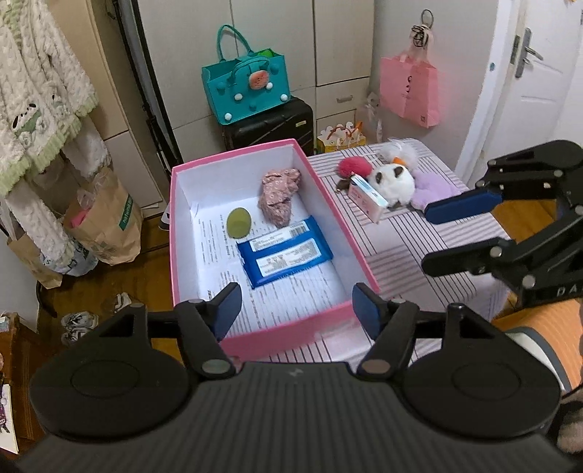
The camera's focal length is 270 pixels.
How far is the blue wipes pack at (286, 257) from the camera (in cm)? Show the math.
Actual size ≈ 7.3 cm
Endpoints: (276, 230), (293, 274)
Size in the image = √((293 − 276)² + (274 − 230)²) = 47 px
Depth = focal length × actual size / size in the image = 270 × 7.3 / 47 = 41.9 cm
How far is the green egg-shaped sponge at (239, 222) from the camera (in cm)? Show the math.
Actual size ≈ 4.8 cm
Endpoints: (239, 207), (239, 238)
Size in the image = 238 − 207 = 31 px
Depth = focal length × actual size / size in the image = 270 × 4.8 / 31 = 41.8 cm
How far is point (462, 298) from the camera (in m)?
0.34
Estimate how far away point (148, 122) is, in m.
1.11
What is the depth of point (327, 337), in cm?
31.6
